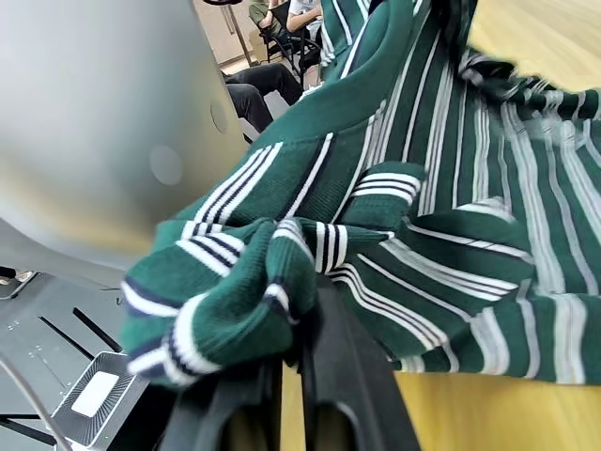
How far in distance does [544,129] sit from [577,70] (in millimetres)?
141

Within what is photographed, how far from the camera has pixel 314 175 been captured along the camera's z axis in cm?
10.3

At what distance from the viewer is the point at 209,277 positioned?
0.218ft

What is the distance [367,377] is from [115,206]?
13.6 centimetres

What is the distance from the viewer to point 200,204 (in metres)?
0.097

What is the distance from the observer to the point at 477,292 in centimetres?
14.6

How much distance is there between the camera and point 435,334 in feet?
0.471

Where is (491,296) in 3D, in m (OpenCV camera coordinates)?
(0.097, 0.028, 0.145)

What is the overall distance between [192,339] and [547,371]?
0.571 feet

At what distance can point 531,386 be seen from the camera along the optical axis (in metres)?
0.143

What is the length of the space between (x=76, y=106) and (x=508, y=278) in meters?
0.218

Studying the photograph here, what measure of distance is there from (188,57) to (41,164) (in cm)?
9.1

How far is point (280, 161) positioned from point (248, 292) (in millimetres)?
57

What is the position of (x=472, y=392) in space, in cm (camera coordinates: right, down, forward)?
(9.1, 7.9, 14.9)

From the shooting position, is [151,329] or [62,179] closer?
[151,329]

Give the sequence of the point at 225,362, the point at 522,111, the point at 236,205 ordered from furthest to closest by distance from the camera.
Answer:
the point at 522,111
the point at 236,205
the point at 225,362

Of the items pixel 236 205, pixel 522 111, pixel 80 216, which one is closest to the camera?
pixel 236 205

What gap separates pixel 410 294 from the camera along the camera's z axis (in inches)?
5.70

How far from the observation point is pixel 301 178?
0.334 feet

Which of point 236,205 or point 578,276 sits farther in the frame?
point 578,276

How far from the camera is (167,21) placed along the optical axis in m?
0.145

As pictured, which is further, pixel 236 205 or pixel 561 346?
pixel 561 346

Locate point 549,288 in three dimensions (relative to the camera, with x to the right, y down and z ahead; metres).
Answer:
(0.131, 0.024, 0.148)
